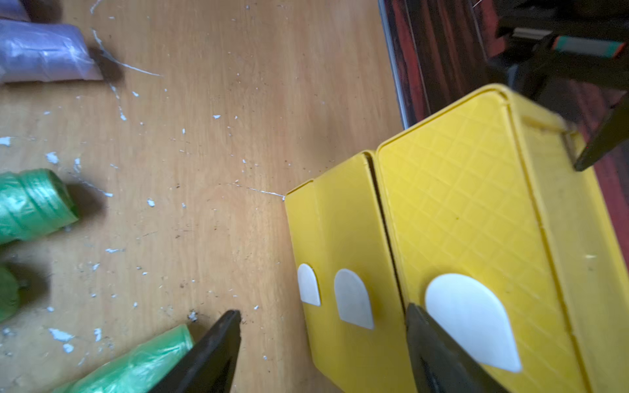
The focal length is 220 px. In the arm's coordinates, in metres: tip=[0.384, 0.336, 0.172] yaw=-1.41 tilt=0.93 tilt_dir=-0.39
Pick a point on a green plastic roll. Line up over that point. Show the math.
Green plastic roll: pixel (132, 374)
Going straight down, the gripper lands at: (228, 287)
Offset right in the image ≈ -0.064 m
Offset up in the image ≈ -0.045 m
Image right, in the arm's axes = (cos(yaw), sin(yaw)) = (cos(-1.41), sin(-1.41)) = (0.160, -0.987)
Image up, in the arm's axes = (-sin(yaw), cos(yaw)) = (0.987, 0.160)
Move = offset right * image right + offset up * image up = -0.064 * (0.160, -0.987) + (-0.045) * (0.987, 0.160) = (-0.055, 0.056) m
Target = tip + move = (0.384, 0.336) + (-0.055, 0.056) = (0.329, 0.392) m
Length of the move = sqrt((-0.055)^2 + 0.056^2) = 0.078 m
Already lined up (within 0.02 m)? 0.078 >= 0.02, so no
